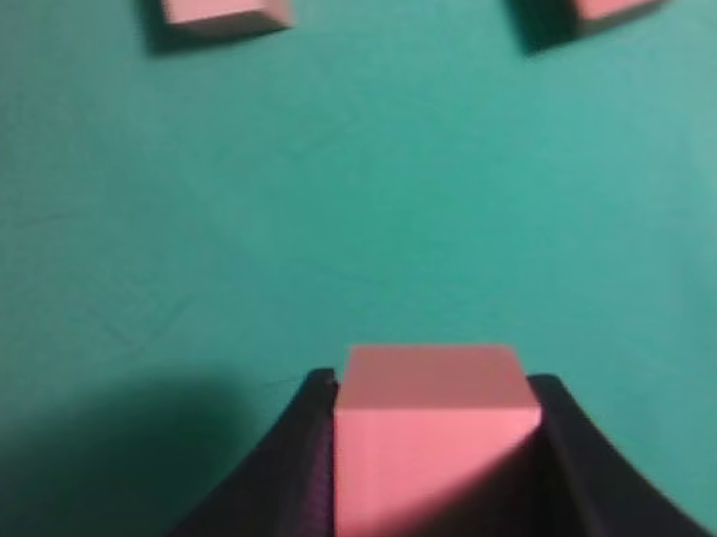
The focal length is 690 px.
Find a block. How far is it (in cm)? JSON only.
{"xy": [436, 421], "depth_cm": 10.1}
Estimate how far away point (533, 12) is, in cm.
23.8
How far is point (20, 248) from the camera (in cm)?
26.4
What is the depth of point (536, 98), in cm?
24.0
